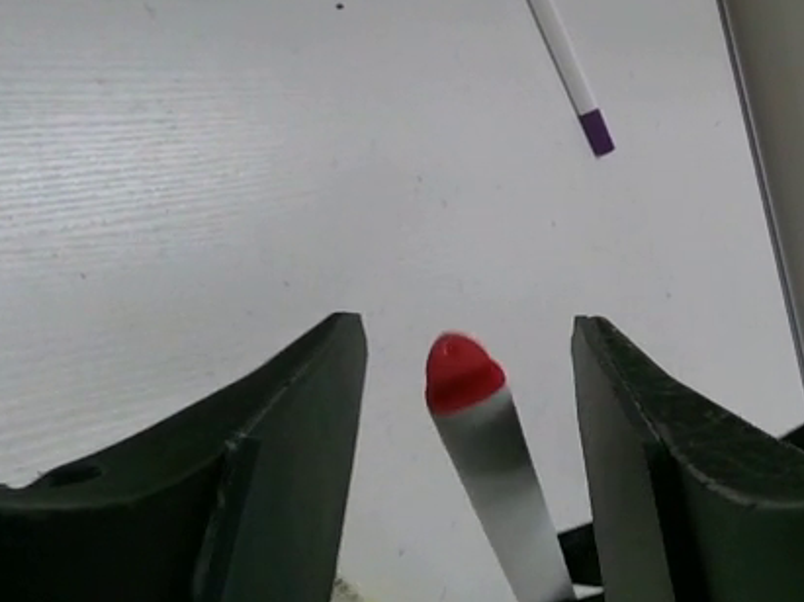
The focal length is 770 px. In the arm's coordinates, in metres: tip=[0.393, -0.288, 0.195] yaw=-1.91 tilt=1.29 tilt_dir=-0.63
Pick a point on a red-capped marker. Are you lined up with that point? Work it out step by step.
Red-capped marker: at (466, 389)
Where the gripper would land if lowered straight down: (129, 393)
Offset right in the picture ≈ -0.019 m, ignoring height (the point only appears right of the landing spot because of the viewpoint)
Offset up in the picture ≈ -0.015 m
Picture right, in the arm's axes = (cos(yaw), sin(yaw)) = (cos(-1.91), sin(-1.91)) = (-0.333, -0.943)
Picture up, in the arm's axes = (-sin(yaw), cos(yaw)) = (0.943, -0.333)
Move = offset right * picture right + offset up * picture up = -0.019 * (-0.333, -0.943) + (-0.015) * (0.943, -0.333) = (-0.008, 0.023) m
Target = tip + move = (0.393, -0.288) + (-0.008, 0.023) = (0.385, -0.265) m
Length of the move = sqrt((-0.008)^2 + 0.023^2) = 0.024 m
Lined up (within 0.02 m)? 0.024 >= 0.02, so no
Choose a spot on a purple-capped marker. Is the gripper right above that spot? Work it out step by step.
Purple-capped marker: at (558, 43)
Where the gripper would land if lowered straight down: (129, 393)
Offset right in the picture ≈ 0.230 m
Offset up in the picture ≈ 0.231 m
Picture right, in the arm's axes = (cos(yaw), sin(yaw)) = (cos(-1.91), sin(-1.91)) = (-0.333, -0.943)
Picture up, in the arm's axes = (-sin(yaw), cos(yaw)) = (0.943, -0.333)
Move = offset right * picture right + offset up * picture up = 0.230 * (-0.333, -0.943) + 0.231 * (0.943, -0.333) = (0.141, -0.294) m
Target = tip + move = (0.393, -0.288) + (0.141, -0.294) = (0.534, -0.582) m
Length of the move = sqrt(0.141^2 + (-0.294)^2) = 0.326 m
Lined up (within 0.02 m)? 0.326 >= 0.02, so no
